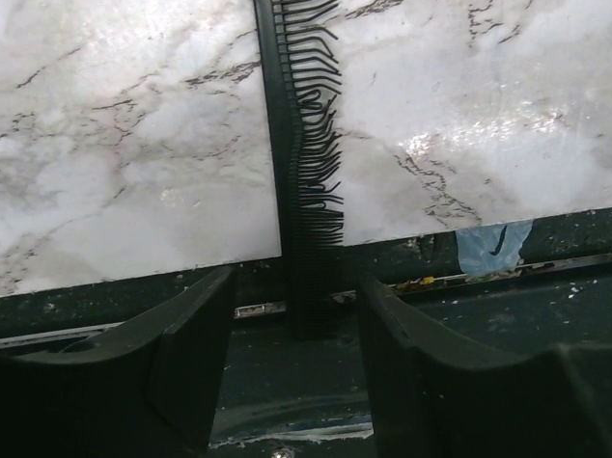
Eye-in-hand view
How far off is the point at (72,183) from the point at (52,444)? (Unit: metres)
0.107
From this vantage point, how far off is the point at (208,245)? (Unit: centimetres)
14.5
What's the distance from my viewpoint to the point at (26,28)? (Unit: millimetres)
116
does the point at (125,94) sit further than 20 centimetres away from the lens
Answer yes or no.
no
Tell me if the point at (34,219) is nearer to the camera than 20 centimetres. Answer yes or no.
yes
